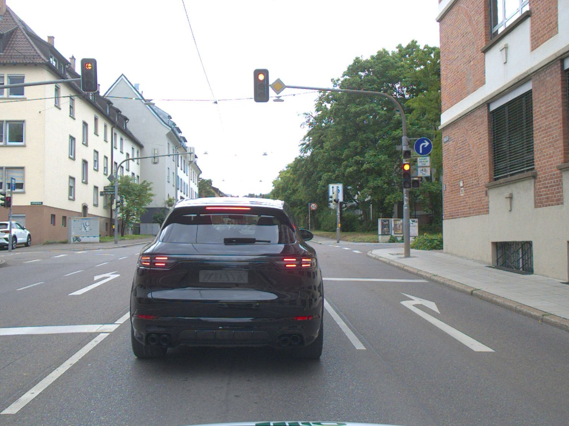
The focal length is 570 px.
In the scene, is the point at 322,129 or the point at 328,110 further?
the point at 322,129

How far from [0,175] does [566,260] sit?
112 ft

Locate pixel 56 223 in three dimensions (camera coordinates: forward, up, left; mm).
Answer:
(38589, -664, 15480)

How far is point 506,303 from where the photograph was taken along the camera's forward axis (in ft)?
33.1

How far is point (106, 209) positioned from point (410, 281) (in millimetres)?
42383

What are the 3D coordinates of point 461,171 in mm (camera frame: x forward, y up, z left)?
(18532, 1276, -5660)

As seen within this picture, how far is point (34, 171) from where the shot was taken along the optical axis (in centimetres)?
3652

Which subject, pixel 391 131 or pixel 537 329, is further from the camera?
pixel 391 131

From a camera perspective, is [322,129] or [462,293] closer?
[462,293]

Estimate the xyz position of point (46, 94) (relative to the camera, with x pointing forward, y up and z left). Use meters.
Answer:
(36.91, 7.32, 15.46)

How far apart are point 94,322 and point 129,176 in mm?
46667

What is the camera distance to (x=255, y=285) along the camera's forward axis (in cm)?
531

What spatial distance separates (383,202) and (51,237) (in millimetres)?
24004

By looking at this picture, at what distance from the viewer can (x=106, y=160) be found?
171 feet

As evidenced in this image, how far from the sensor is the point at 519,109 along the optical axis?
14.7 m

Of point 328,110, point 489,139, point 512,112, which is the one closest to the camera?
point 512,112

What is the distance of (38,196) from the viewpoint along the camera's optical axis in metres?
36.5

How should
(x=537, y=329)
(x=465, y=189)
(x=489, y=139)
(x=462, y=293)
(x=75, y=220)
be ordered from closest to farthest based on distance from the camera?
(x=537, y=329)
(x=462, y=293)
(x=489, y=139)
(x=465, y=189)
(x=75, y=220)

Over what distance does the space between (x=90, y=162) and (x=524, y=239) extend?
129 ft

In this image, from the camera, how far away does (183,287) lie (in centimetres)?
524

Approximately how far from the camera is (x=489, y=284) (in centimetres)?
1196

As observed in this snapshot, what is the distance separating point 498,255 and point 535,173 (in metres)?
3.19

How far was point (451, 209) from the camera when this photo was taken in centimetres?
1947
